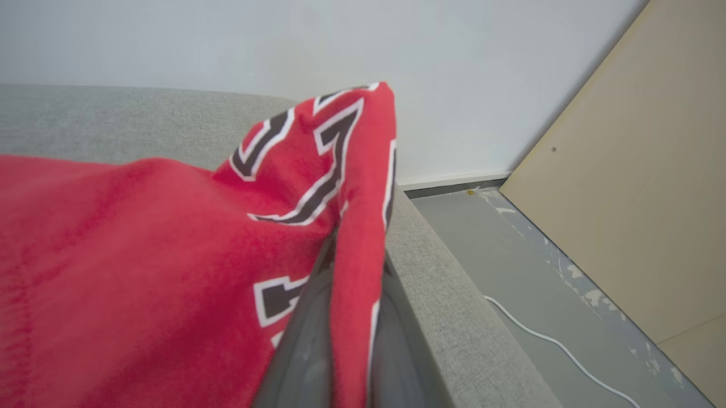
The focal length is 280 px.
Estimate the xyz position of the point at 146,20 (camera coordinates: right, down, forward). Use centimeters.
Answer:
(-22.8, -21.3, 27.4)

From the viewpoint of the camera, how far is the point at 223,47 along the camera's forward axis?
1.057 feet

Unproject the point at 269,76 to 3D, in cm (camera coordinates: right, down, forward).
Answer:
(-12.8, -19.8, 36.7)

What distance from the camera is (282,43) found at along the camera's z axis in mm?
349

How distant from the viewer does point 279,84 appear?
37.9 centimetres

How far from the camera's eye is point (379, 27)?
38.7 cm

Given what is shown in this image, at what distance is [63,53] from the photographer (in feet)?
0.852

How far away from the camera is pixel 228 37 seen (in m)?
0.318

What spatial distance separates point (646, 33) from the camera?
1.754 feet

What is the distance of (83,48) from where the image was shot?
0.869 ft

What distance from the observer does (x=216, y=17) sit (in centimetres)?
29.9

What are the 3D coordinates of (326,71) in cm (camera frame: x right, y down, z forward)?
(-5.6, -22.1, 39.8)

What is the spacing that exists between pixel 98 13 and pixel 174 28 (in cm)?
6.7
